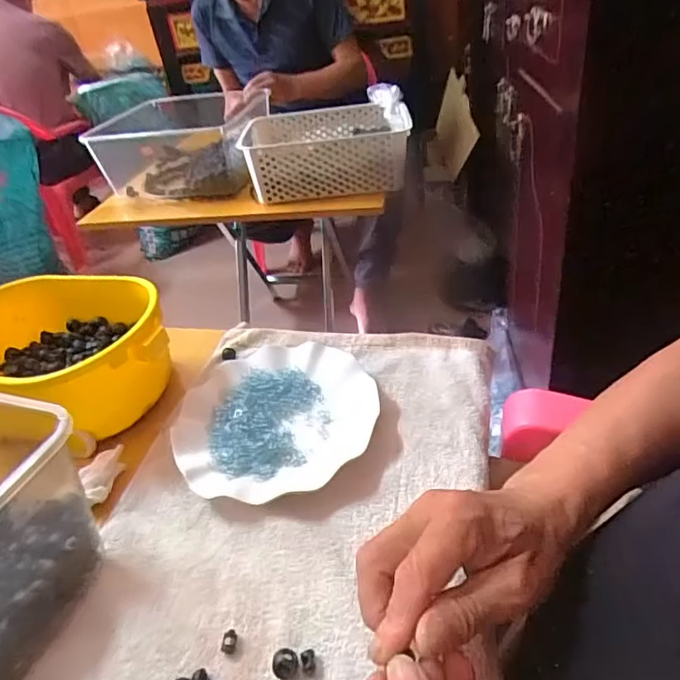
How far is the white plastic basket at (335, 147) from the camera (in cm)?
99.9
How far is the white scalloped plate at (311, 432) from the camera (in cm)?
48.0
